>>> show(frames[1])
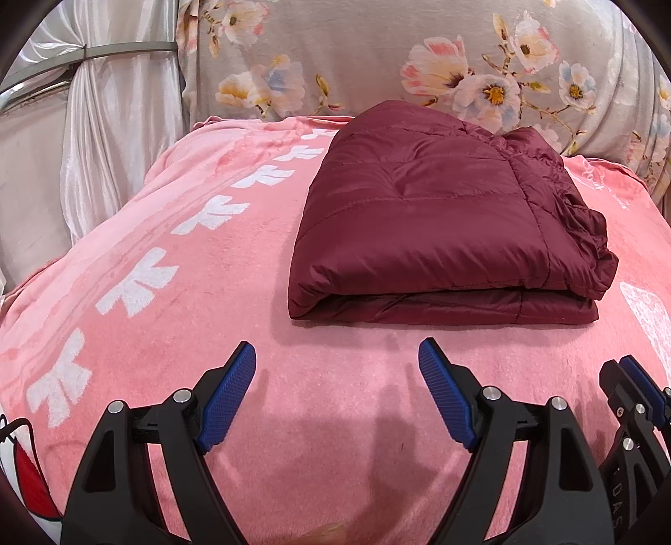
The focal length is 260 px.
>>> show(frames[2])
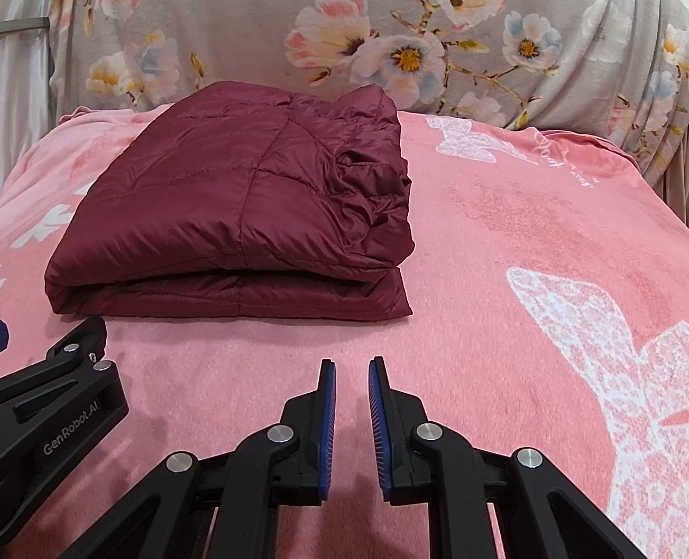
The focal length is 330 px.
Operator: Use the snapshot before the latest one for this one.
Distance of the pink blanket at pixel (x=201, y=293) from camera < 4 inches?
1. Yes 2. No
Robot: 2. No
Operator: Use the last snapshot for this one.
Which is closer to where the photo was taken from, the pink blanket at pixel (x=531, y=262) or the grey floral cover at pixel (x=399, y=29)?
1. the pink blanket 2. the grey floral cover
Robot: 1. the pink blanket
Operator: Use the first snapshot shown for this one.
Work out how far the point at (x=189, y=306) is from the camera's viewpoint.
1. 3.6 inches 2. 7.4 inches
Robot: 2. 7.4 inches
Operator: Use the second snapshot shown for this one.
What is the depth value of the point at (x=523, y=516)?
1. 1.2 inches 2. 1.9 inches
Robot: 2. 1.9 inches
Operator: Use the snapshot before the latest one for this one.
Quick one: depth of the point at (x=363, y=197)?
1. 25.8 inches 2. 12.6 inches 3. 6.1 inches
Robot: 3. 6.1 inches
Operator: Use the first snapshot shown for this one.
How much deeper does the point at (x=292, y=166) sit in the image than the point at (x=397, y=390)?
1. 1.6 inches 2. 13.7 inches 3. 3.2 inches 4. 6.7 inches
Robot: 2. 13.7 inches
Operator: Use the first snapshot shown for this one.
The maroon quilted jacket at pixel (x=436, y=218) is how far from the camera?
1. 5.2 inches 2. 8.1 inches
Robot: 1. 5.2 inches
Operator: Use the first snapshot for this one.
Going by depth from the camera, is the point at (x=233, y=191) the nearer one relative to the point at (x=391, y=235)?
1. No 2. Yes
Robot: 1. No
